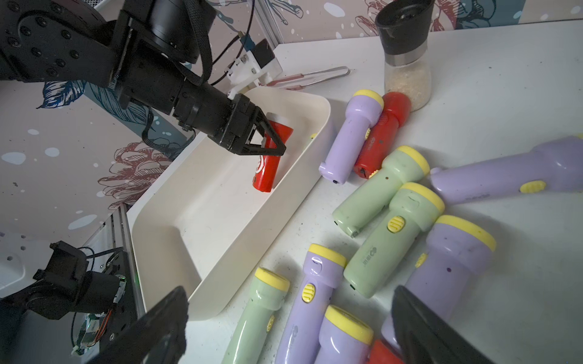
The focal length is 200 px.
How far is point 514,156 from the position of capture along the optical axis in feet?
0.645

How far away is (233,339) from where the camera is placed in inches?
9.06

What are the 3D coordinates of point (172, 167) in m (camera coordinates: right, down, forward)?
(-0.346, -0.035, 0.600)

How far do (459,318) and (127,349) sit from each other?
0.244m

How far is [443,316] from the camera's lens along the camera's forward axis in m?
0.165

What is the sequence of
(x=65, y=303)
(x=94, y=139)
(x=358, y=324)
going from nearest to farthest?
(x=358, y=324), (x=65, y=303), (x=94, y=139)

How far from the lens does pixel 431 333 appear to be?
70 mm

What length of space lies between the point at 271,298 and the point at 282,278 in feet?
0.080

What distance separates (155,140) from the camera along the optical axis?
63.7cm

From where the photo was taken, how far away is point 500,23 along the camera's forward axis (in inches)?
13.67

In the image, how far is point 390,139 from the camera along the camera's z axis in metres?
0.279

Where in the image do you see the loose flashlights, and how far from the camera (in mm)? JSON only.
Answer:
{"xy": [390, 220], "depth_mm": 213}

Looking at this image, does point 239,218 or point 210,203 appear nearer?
point 239,218

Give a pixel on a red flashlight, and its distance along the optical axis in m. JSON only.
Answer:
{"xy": [268, 163], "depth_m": 0.332}

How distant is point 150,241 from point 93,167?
383 millimetres

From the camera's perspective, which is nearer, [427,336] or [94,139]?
[427,336]

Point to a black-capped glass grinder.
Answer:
(405,63)

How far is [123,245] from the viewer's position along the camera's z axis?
0.508 m

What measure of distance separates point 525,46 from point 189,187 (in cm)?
59.0

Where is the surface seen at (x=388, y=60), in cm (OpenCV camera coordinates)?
(13.4, -15.2, 27.9)
